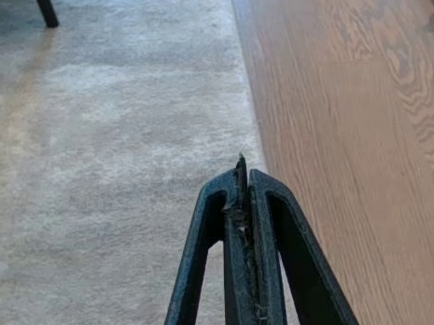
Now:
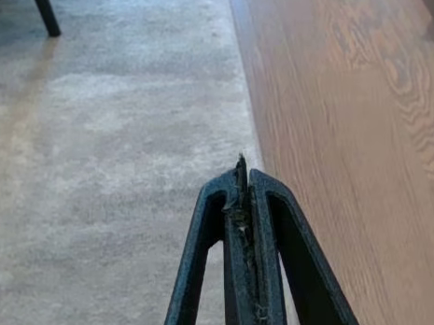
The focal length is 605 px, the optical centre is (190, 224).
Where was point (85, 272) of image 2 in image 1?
[82, 263]
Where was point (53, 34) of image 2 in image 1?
[51, 24]
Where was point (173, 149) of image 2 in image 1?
[172, 140]
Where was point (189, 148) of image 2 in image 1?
[189, 139]
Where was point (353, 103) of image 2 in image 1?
[355, 93]
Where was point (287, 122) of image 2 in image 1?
[287, 113]
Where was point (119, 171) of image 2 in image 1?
[117, 161]
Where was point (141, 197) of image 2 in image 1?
[139, 187]
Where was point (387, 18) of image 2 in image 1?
[390, 9]
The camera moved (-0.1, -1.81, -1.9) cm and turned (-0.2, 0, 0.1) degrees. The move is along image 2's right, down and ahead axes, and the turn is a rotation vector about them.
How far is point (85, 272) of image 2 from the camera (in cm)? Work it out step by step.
Match in image 1: (82, 263)
Lens distortion: small
Without the rotation = (82, 263) rotated by (0.2, 0, -0.1) degrees = (82, 261)
Shift in y = 261 − 272 = -11 px
Pixels from centre = 261 − 224 = 37 px
Depth = (focal length × move down − pixels from centre × move ahead) / shift = (605 × (-1.81) − 37 × (-1.9)) / (-11) = (-1095.05 − (-70.3)) / (-11) = -1024.75 / (-11) = 93.2 cm
